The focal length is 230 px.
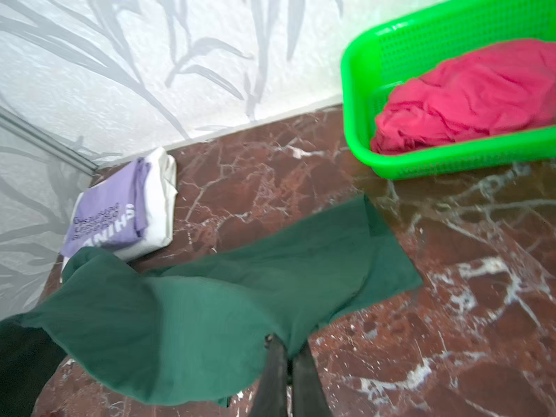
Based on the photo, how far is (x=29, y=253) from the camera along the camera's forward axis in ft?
2.15

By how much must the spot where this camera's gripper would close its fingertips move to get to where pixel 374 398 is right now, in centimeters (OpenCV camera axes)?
(11.3, 16.2, 18.0)

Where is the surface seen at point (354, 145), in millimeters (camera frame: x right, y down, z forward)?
(104, -81, 315)

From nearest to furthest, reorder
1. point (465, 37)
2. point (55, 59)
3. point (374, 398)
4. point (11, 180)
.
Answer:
point (374, 398), point (465, 37), point (55, 59), point (11, 180)

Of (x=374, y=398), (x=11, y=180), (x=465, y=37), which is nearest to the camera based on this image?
(x=374, y=398)

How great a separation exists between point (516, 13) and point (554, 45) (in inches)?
3.12

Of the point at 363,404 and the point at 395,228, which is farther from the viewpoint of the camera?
the point at 395,228

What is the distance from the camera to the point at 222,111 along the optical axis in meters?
0.59

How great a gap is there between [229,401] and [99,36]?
0.63 metres

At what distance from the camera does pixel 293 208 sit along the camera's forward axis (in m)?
0.42

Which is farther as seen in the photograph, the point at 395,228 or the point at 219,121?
the point at 219,121

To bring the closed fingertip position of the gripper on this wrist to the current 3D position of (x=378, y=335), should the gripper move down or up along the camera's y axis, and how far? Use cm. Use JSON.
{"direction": "down", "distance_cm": 10.3}

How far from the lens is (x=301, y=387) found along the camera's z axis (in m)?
0.07

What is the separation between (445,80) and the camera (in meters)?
0.36

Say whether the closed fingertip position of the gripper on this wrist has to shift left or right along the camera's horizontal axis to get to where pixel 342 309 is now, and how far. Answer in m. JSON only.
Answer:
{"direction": "right", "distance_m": 0.089}

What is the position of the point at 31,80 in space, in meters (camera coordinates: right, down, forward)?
(-0.547, -0.269, 0.545)

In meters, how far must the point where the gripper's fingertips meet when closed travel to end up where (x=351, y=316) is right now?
0.26

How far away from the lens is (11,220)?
632 mm

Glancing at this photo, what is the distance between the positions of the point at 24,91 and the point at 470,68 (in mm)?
904

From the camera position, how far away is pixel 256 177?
49.1 cm

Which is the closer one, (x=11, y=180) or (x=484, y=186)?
(x=484, y=186)

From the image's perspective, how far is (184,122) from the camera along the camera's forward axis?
0.63m

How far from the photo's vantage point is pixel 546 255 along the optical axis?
265mm

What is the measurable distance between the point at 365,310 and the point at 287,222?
7.08 inches

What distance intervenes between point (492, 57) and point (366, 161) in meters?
0.26

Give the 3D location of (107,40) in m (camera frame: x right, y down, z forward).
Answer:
(-0.325, -0.301, 0.463)

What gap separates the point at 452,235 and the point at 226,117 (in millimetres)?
532
